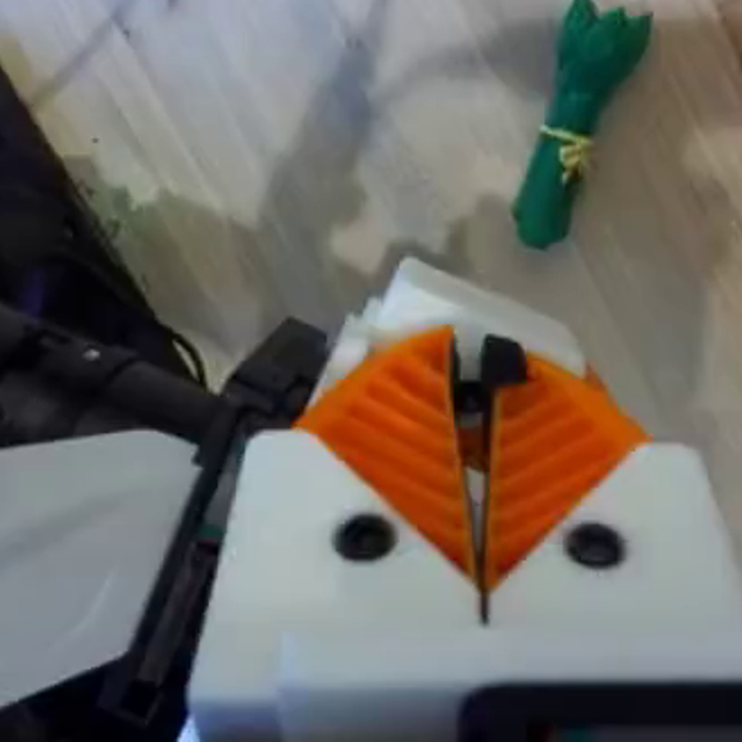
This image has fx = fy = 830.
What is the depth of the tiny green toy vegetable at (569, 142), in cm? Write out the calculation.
Actual size ≈ 9.8 cm
Opposite edges: (535, 248), (613, 6)
Size in pixels = √((613 - 535)² + (248 - 6)²) = 254 px
Depth = focal length × actual size / size in pixels = 830 × 9.8 / 254 = 32.0 cm
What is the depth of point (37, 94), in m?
0.378
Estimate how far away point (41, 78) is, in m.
0.376
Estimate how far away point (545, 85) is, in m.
0.350
